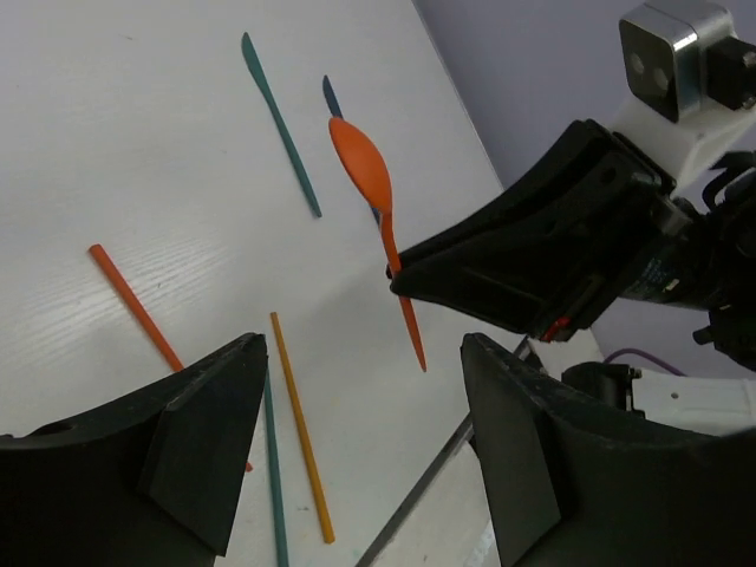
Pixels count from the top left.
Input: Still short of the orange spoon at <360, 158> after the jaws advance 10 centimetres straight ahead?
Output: No.
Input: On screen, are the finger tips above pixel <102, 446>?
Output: Yes.
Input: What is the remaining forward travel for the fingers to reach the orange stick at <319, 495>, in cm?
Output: 2.1 centimetres.
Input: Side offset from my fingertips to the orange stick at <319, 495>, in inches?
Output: 1.7 inches to the left, roughly.
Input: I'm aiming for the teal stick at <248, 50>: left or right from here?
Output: Confirmed: left.
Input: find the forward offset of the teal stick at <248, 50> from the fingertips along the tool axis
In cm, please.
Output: Still 36.5 centimetres.
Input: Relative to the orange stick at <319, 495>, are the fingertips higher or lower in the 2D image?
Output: The fingertips are higher in the 2D image.
